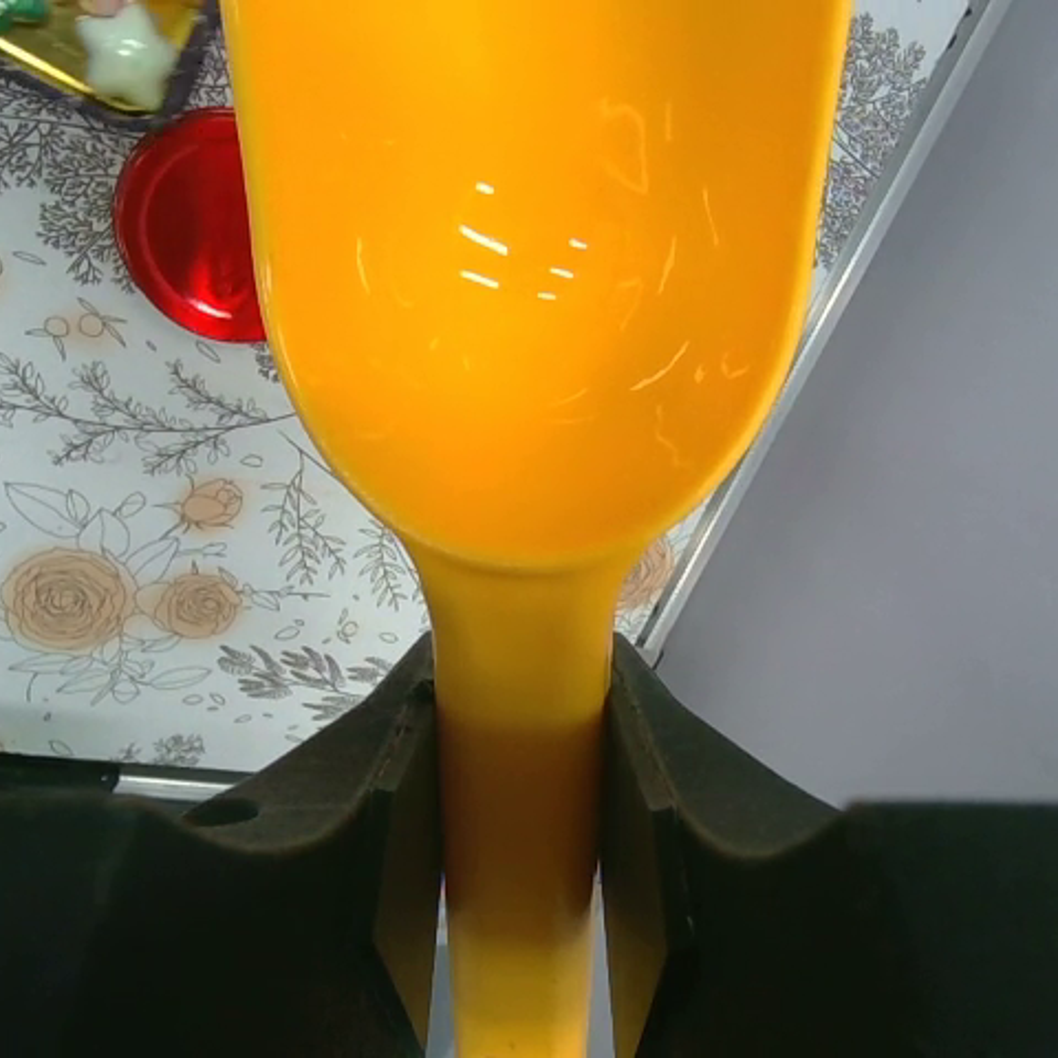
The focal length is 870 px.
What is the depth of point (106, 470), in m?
0.272
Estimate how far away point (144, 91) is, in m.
0.230
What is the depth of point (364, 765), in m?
0.088
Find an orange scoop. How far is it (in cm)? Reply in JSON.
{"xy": [536, 214], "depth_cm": 9.0}
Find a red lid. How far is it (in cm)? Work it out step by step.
Position in the image: (177, 208)
Edges: (168, 127), (195, 332)
Apparent span = √((195 - 168)² + (332 - 127)²) = 207 px
Physical span ≈ 5.5 cm
Distance = focal length · physical span / apparent span = 870 · 5.5 / 207 = 23.1 cm
